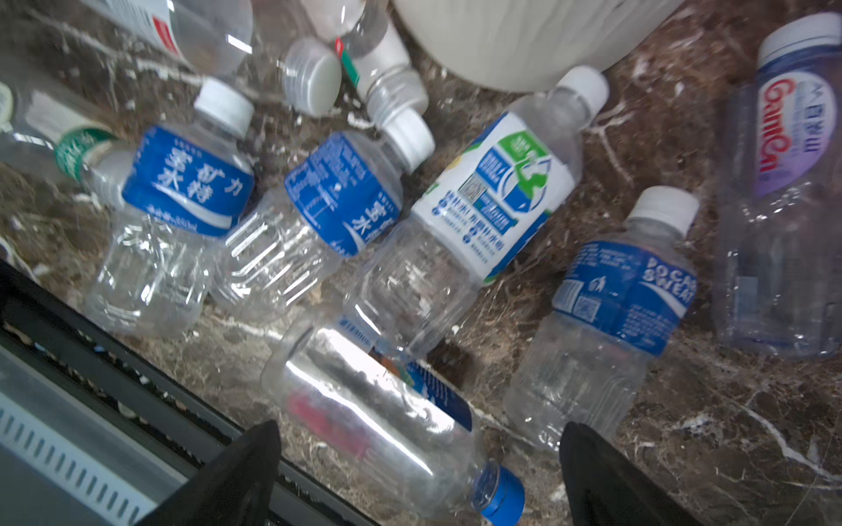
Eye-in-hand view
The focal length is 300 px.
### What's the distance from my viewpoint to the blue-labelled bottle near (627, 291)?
16.0 cm, roughly.

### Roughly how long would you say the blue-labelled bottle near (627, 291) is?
It measures roughly 16.1 cm.

